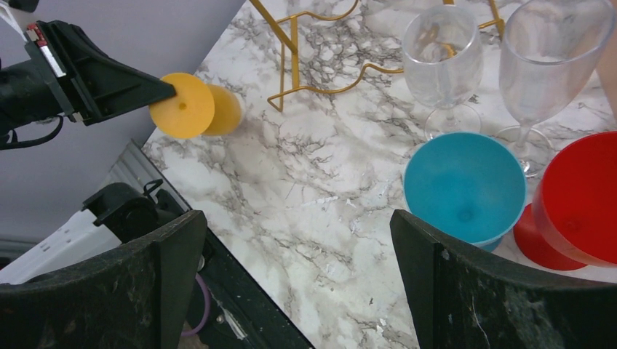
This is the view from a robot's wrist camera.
From the camera's view, which side of the red cup near [566, 225] faces away from the yellow cup near [202, 112], right or left, so a sideways reach there won't hit the yellow cup near [202, 112]? Right.
From the camera's view, if the gripper moved a little rightward, would the space between it and the blue cup near [463, 179] get larger or smaller? Smaller.
From the camera's view, the yellow cup near [202, 112] is not on which side of the red cup near [566, 225]: right or left? Right.
Imagine arms parked at each side of the frame. Which arm, right or left, would need to stretch more to reach the blue cup near [463, 179]? Left.
After rotating the image 180 degrees, would the yellow cup near [202, 112] be shown higher than the blue cup near [463, 179]? No.
If a flash went off at the camera, which object would its light reach last, the red cup near [566, 225] or the blue cup near [463, 179]? The blue cup.
